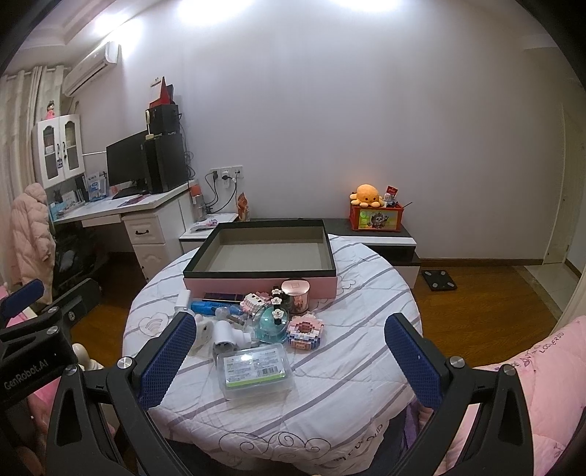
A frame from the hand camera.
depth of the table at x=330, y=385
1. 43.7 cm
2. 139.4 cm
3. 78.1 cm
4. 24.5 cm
4
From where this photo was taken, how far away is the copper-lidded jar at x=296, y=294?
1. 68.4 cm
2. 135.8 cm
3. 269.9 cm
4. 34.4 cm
4
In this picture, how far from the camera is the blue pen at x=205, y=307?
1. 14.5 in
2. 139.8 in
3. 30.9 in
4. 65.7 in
1
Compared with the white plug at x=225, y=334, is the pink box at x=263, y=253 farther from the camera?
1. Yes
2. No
1
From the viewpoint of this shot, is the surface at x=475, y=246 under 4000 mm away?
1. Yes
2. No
1
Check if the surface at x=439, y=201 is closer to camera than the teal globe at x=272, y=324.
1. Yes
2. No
2
